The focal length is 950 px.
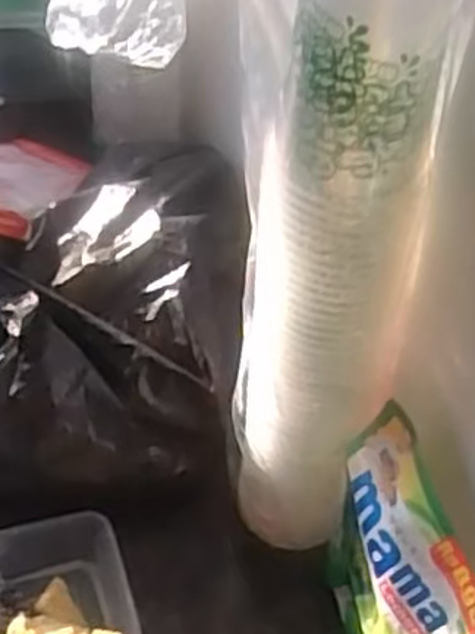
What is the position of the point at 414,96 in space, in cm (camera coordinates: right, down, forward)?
(8.3, -10.3, 43.7)

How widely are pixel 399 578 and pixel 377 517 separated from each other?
40mm

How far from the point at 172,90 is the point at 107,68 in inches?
2.75

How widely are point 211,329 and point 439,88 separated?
1.201 ft

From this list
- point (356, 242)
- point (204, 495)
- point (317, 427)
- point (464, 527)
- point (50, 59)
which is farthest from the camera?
point (50, 59)

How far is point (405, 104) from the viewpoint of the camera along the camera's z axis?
44.0cm

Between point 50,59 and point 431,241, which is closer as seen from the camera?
point 431,241

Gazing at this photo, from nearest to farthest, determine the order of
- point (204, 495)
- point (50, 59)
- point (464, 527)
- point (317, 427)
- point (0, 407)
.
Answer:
point (464, 527), point (317, 427), point (0, 407), point (204, 495), point (50, 59)

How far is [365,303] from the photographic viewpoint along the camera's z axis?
533 mm

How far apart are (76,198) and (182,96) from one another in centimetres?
18.9

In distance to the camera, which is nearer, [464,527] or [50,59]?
[464,527]

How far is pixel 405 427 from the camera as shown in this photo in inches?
22.60

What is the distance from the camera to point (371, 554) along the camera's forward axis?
0.599 meters

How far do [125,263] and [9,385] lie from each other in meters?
0.143

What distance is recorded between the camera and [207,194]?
0.816m

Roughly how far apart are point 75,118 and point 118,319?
1.250 ft

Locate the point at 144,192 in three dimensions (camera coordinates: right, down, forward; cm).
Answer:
(-7.9, -10.7, 82.1)

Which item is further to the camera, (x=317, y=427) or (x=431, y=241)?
(x=317, y=427)

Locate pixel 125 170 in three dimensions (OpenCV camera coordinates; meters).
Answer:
(-0.102, -0.134, 0.879)

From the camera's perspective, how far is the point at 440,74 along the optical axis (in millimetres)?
443

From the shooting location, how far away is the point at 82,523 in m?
0.695

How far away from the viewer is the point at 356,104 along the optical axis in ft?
1.443

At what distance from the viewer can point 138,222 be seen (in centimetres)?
78.3
